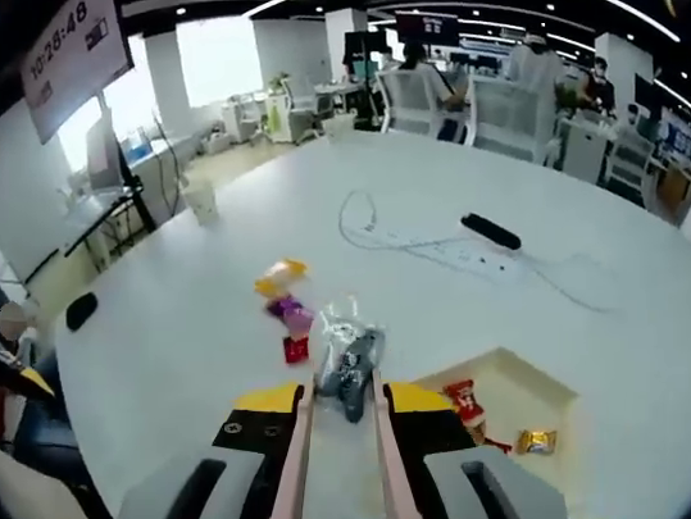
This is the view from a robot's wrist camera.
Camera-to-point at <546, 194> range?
The point at <546, 194> sits about 225mm away.
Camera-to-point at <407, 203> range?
The point at <407, 203> sits about 218mm away.
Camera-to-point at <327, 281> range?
The point at <327, 281> sits about 178mm away.
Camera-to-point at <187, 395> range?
The point at <187, 395> sits about 133mm away.
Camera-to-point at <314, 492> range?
The point at <314, 492> sits about 104mm away.
